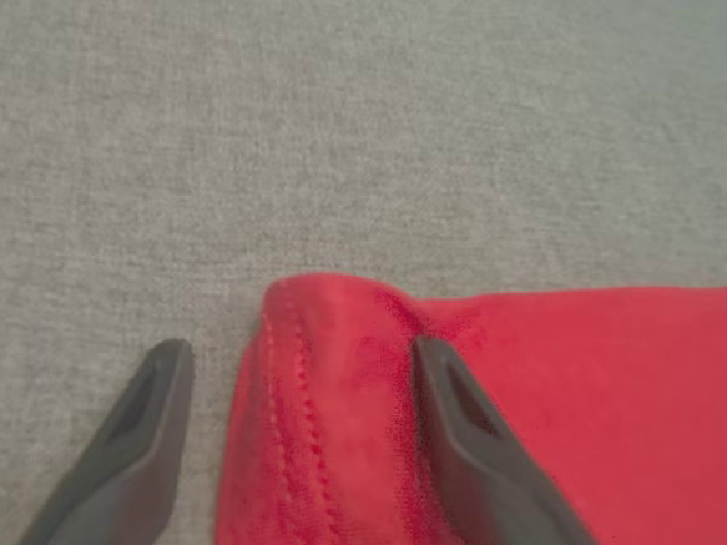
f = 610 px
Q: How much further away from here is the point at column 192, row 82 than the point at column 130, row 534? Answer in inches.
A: 2.5 inches
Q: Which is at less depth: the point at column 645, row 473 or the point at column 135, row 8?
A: The point at column 645, row 473
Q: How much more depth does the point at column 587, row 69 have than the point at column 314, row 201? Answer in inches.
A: 2.6 inches
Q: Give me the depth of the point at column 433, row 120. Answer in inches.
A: 5.9 inches
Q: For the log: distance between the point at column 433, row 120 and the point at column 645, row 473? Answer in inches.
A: 3.5 inches
